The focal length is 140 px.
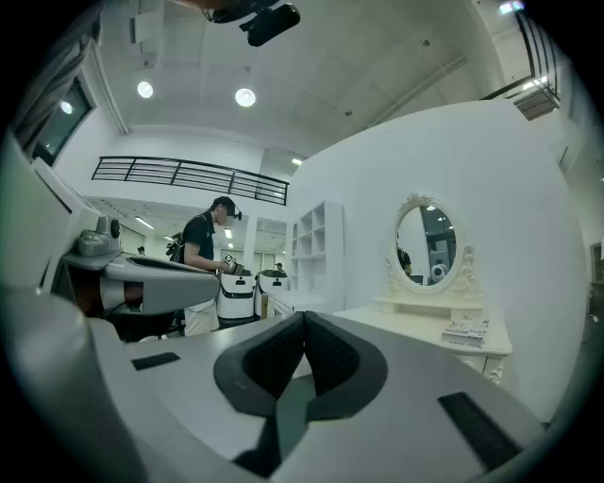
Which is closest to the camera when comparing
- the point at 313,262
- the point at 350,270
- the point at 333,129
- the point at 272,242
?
the point at 350,270

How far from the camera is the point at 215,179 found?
10.108ft

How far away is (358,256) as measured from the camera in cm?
137.5

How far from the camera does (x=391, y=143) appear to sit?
109.1cm

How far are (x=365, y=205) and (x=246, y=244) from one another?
102.68 inches

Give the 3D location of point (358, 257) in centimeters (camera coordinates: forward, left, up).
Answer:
(137.4, -53.5, -14.6)

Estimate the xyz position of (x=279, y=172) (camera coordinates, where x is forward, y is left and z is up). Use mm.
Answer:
(4302, 803, 2279)

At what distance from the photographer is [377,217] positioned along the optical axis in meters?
1.216

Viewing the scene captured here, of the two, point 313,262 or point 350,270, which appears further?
point 313,262

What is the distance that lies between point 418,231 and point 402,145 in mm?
793

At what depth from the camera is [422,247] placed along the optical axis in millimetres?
843

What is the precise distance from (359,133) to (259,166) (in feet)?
10.286

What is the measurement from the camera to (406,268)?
3.052ft

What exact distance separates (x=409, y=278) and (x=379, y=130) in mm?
1523

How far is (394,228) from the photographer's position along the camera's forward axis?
103.6 centimetres

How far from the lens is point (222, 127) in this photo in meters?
3.168

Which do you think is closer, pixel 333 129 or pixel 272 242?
pixel 333 129

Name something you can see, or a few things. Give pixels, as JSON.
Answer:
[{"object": "table", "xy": [428, 326]}]
